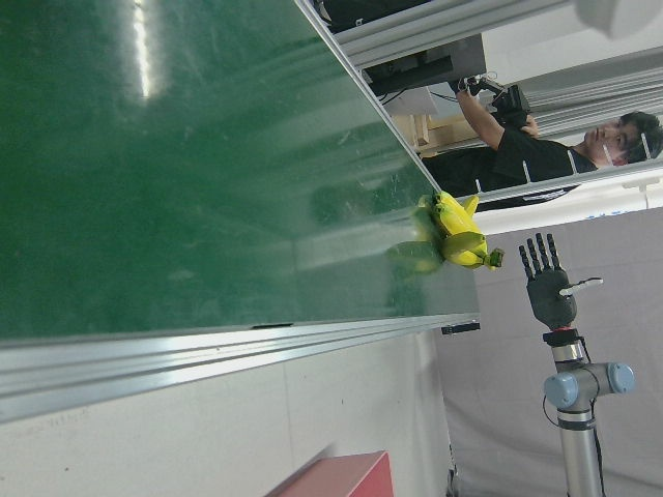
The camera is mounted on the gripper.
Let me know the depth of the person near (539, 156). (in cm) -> Estimated at 175.6 cm.
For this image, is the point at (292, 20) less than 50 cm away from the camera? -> Yes.
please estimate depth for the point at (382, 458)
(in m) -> I'd estimate 0.722 m.
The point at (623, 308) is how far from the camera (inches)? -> Around 59.1 in.
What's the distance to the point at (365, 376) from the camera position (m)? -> Somewhere near 0.980 m.
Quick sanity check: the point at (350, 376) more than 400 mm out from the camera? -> Yes.
